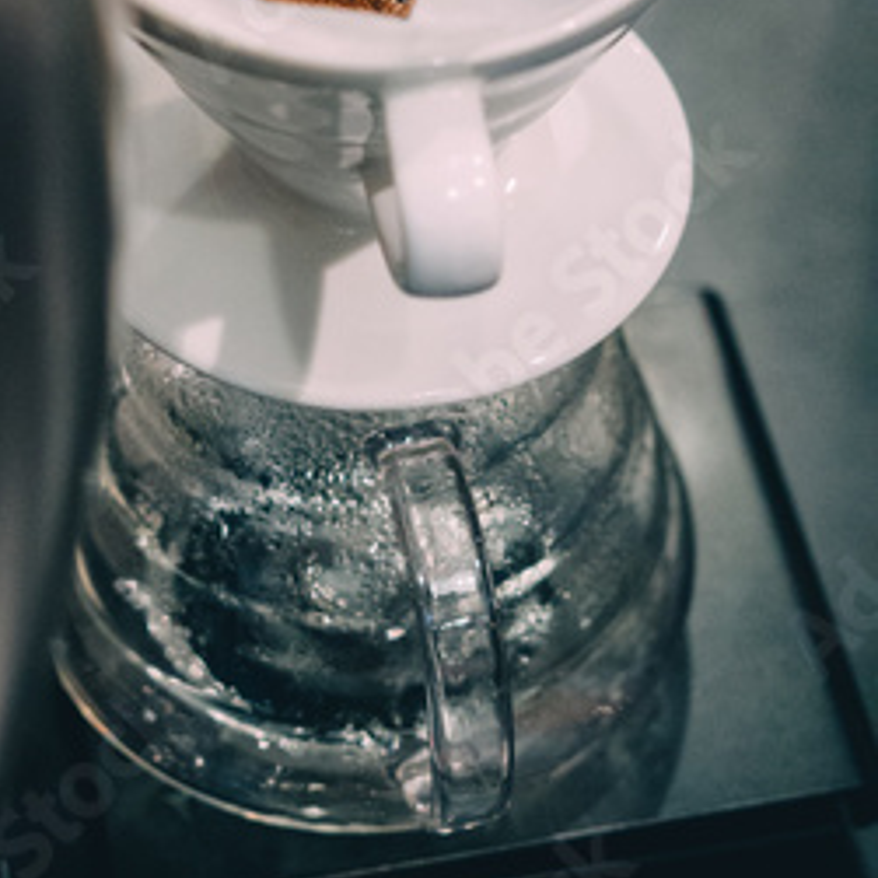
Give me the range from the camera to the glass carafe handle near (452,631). 0.468 m
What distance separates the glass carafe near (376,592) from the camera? 0.521 m
